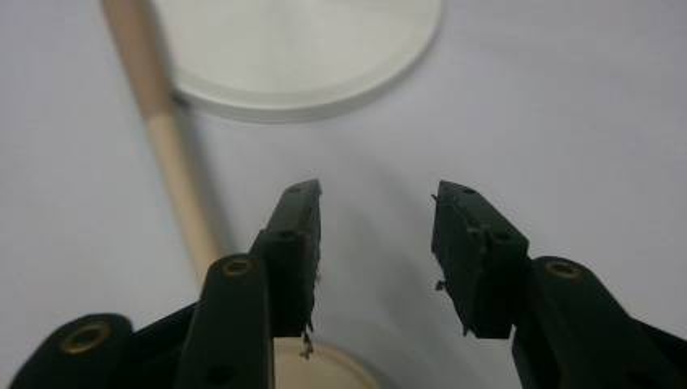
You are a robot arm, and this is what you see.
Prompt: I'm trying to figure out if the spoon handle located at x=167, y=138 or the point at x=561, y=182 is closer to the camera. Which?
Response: The spoon handle located at x=167, y=138.

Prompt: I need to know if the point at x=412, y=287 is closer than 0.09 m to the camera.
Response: No.

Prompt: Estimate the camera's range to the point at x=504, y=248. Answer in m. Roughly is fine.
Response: 0.07 m.

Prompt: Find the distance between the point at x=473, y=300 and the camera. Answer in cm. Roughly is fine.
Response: 8 cm.

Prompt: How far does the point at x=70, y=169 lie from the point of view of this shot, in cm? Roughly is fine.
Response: 18 cm.

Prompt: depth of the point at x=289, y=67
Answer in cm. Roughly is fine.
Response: 20 cm.

